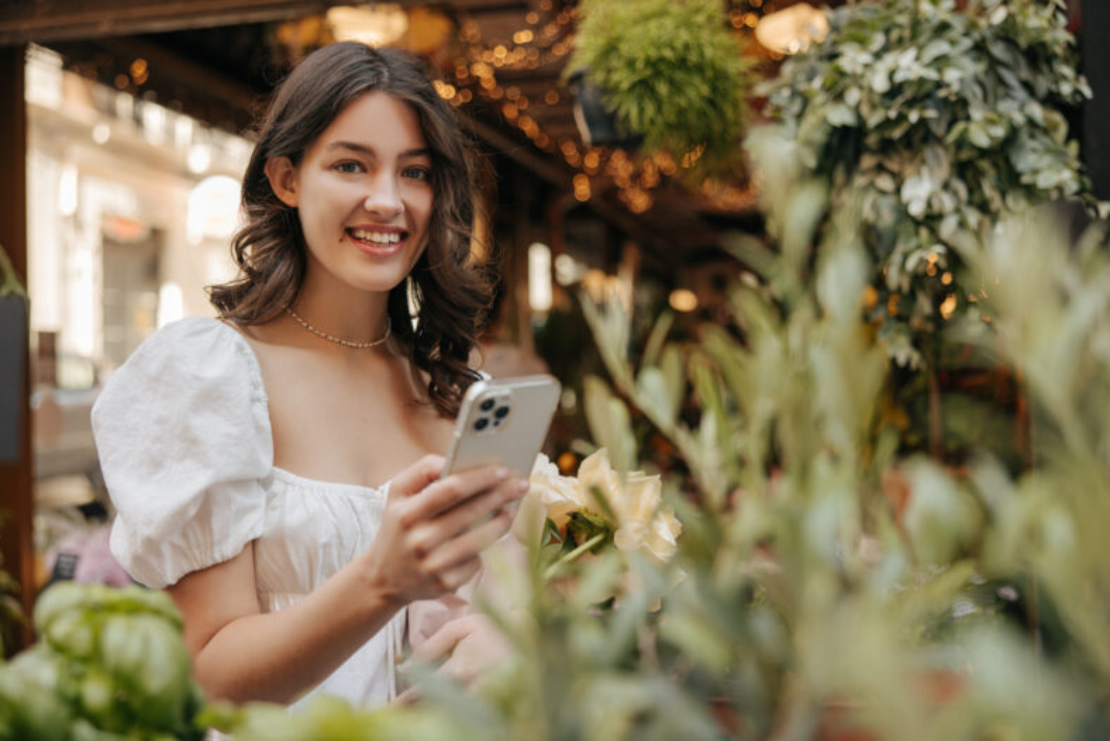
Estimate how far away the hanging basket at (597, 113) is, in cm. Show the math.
Endpoints: (570, 76), (635, 150)
Physical size: about 22.2 cm
Size in pixels = sqrt((635 - 570)^2 + (150 - 76)^2) = 98 px
Focal length: about 980 px
Distance from the camera = focal length * physical size / size in pixels = 980 * 22.2 / 98 = 222.0 cm
